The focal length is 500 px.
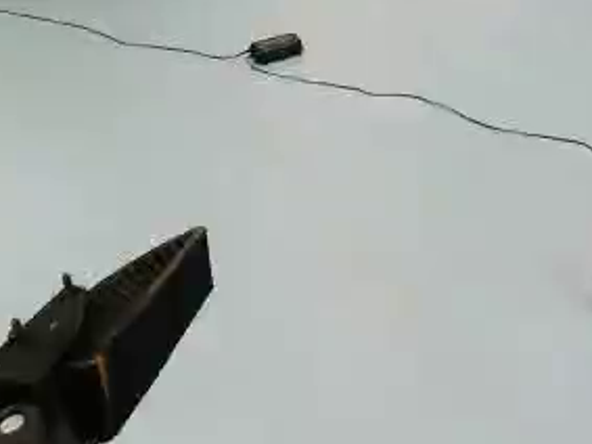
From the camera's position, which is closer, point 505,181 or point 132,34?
point 505,181

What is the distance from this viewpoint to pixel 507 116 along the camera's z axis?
1.455 m

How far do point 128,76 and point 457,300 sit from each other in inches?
52.10

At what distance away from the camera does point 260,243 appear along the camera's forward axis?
1.254 meters

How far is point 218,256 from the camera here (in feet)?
4.082

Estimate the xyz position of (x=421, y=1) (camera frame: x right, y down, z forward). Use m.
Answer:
(0.521, -0.953, 1.985)

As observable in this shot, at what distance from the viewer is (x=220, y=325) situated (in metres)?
1.132

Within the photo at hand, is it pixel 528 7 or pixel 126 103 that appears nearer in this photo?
pixel 126 103

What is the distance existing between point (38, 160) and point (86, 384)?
155.3cm

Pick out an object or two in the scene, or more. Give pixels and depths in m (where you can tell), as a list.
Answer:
- thin black cable (448,109)
- small black box (275,51): 1.732 m

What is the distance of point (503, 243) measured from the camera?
116.3 cm

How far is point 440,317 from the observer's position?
1.071 meters

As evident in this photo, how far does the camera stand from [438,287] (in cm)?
111.2

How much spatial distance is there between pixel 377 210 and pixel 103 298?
1.153 metres

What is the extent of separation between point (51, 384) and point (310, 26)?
77.56 inches

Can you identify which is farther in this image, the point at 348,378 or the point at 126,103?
the point at 126,103

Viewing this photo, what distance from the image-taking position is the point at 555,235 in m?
1.157

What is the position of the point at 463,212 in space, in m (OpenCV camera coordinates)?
(0.422, -0.023, 1.239)
